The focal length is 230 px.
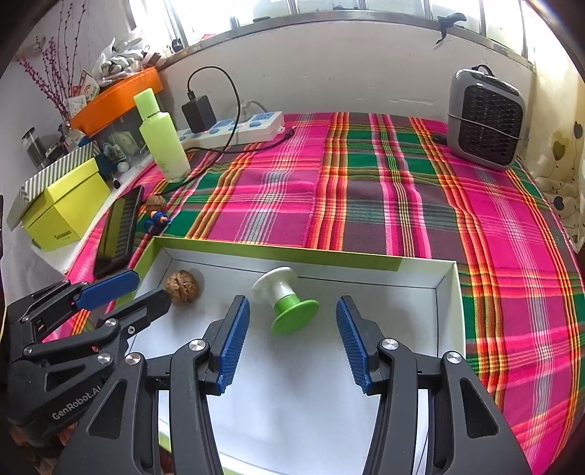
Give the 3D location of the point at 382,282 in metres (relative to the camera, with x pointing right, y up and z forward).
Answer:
(0.064, -0.026, 0.146)

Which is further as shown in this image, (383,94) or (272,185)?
(383,94)

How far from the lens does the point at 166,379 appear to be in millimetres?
61

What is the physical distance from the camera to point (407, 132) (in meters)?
0.289

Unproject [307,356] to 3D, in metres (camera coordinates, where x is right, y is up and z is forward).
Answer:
(0.011, -0.071, 0.132)

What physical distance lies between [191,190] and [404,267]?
273mm

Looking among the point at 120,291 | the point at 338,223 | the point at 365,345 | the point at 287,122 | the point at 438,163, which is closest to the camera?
the point at 365,345

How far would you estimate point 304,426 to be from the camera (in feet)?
0.340

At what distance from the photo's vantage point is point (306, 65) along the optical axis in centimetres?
36.3

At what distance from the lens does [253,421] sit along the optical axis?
0.109 meters

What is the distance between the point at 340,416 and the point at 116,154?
0.652m

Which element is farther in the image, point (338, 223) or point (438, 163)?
point (438, 163)

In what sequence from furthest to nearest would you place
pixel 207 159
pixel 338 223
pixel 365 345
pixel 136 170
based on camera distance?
1. pixel 136 170
2. pixel 207 159
3. pixel 338 223
4. pixel 365 345

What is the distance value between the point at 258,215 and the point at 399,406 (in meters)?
0.199

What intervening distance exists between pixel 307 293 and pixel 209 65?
0.558m

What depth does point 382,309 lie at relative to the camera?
14.0 cm

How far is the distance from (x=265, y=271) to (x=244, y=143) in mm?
258

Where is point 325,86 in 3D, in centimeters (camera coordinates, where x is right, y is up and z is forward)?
(7.5, 34.2, 39.4)

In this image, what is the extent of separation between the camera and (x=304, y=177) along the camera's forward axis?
24.5cm

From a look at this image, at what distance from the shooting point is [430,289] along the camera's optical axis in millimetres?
139

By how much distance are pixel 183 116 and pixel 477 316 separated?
716mm

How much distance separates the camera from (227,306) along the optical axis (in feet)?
0.538

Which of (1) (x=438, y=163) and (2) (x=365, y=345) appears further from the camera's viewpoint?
(1) (x=438, y=163)
